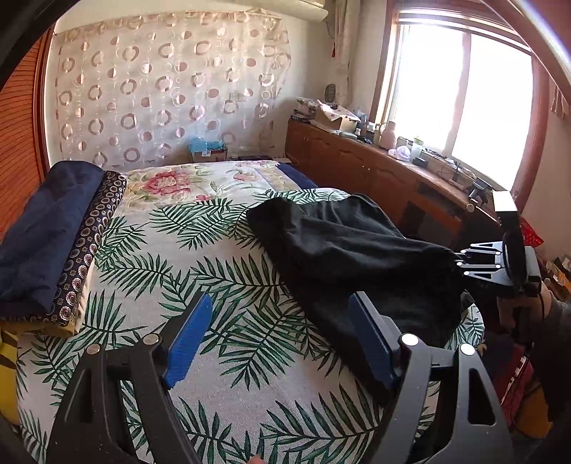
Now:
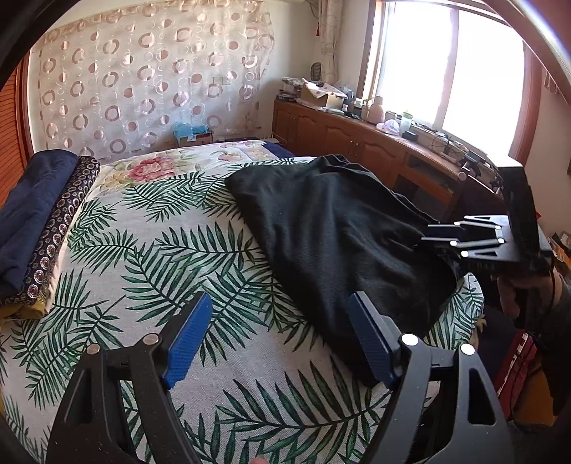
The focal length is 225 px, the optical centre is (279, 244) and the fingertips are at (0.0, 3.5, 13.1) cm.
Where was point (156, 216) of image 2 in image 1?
[189, 243]
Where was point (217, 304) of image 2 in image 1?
[258, 335]
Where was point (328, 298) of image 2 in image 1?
[349, 327]
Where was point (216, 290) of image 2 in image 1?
[256, 322]
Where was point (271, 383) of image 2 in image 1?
[307, 403]
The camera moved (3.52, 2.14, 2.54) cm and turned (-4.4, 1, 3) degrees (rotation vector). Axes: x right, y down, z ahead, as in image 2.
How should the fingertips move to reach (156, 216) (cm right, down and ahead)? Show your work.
In image 1: (189, 243)
Lens distortion: too large to triangulate
Depth ≈ 27.5 cm
Right of the camera ≈ -17.0 cm
Down from the camera ≈ -3.9 cm
From the fingertips = (right, down, depth) - fingertips = (-17.0, -3.9, 27.5) - (0.0, 3.5, 13.1) = (-17.0, -7.4, 14.4) cm
If I closed now, would that point be between the fingertips? no
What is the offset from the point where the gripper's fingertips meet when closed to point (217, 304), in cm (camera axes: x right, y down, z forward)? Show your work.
In image 1: (258, 335)
Lens distortion: small
With the camera's turn undone = (258, 335) rotated by (4.4, -1, -3) degrees = (259, 317)
Shift in x = 259 - 217 = 42 px
Pixels from centre = 259 - 279 = -20 px
Depth = (focal length · move right - pixels from centre · move ahead) / shift = (225 · 3.52 - (-20) · 2.54) / 42 = (792 - (-50.8)) / 42 = 842.8 / 42 = 20.1 cm
Right of the camera ≈ -5.9 cm
Down from the camera ≈ 5.7 cm
From the fingertips = (right, down, depth) - fingertips = (-5.9, 5.7, 20.1) - (0.0, 3.5, 13.1) = (-5.9, 2.2, 7.0) cm
If I closed now, would that point be between the fingertips? no
